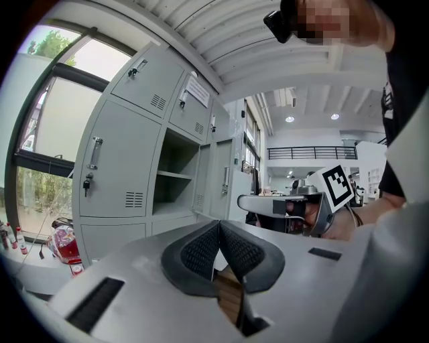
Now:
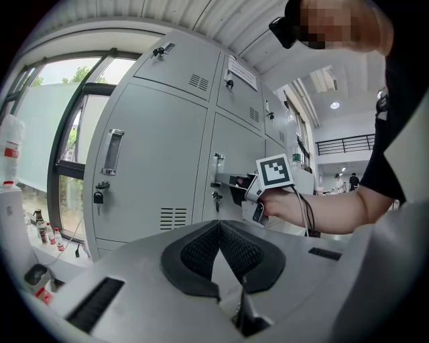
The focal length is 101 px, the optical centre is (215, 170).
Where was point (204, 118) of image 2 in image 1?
[158, 132]
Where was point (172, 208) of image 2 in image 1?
[133, 192]
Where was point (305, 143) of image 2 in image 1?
[257, 148]
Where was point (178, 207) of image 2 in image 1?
[137, 192]
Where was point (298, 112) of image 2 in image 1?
[255, 121]
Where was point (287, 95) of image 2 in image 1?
[248, 104]
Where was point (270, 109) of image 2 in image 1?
[215, 123]
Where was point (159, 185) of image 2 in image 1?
[126, 177]
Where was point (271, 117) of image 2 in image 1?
[213, 130]
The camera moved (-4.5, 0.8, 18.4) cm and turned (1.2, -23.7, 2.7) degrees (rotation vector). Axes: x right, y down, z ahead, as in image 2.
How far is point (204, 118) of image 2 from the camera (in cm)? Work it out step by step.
Same point in image 1: (158, 132)
Lens distortion: too large to triangulate
Depth by eye ≈ 29.7 cm
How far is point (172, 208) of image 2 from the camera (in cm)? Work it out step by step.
Same point in image 1: (133, 192)
Lens distortion: too large to triangulate
Depth by eye ≈ 23.9 cm
